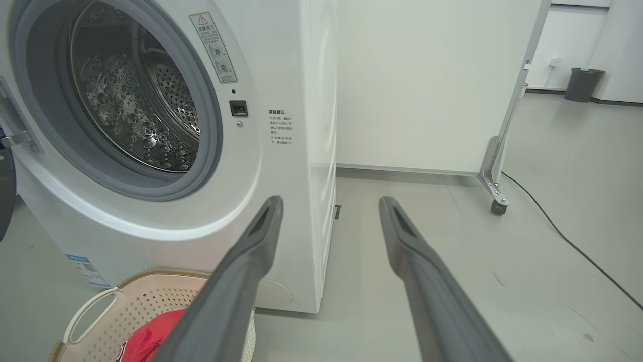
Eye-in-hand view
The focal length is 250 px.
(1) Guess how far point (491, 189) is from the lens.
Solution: Approximately 908 millimetres.
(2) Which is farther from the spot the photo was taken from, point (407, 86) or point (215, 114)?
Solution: Point (407, 86).
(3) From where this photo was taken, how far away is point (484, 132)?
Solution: Approximately 892 millimetres.
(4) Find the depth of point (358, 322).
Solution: Approximately 563 millimetres.
